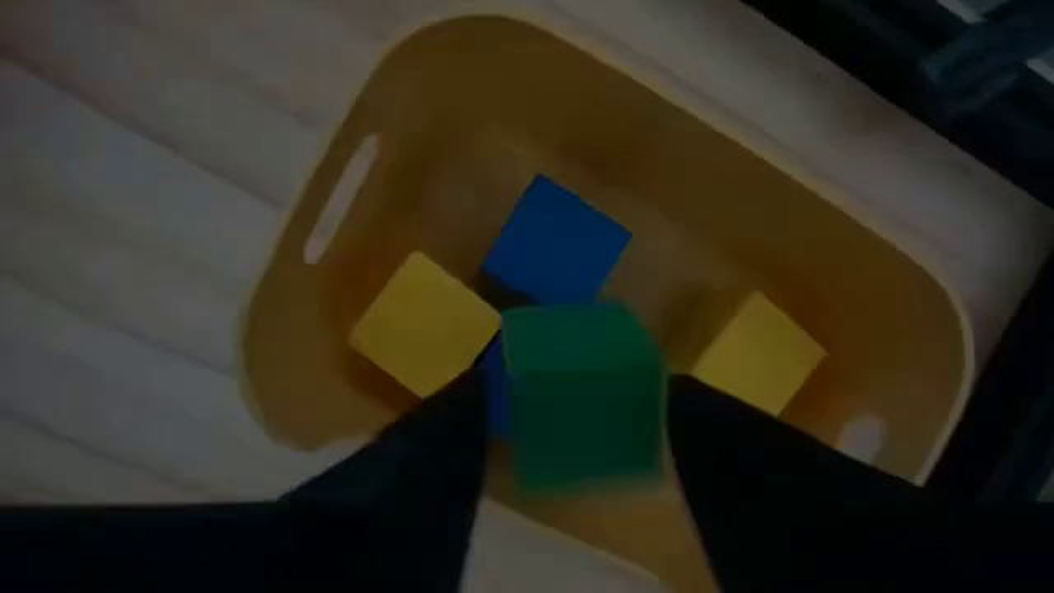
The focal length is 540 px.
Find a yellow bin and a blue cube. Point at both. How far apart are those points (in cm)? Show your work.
Yellow bin: pixel (857, 297), depth ≈ 14.2 cm
Blue cube: pixel (557, 244), depth ≈ 14.2 cm
Difference in the image plane ≈ 8.1 cm
Depth difference = 14.2 − 14.2 = 0.0 cm
Distance = √(difference in the image plane² + depth difference²) = √(8.1² + 0.0²) = 8.1 cm
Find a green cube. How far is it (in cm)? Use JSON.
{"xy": [580, 392], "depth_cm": 10.6}
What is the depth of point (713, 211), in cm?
14.7
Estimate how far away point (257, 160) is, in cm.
16.3
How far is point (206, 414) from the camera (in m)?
0.167
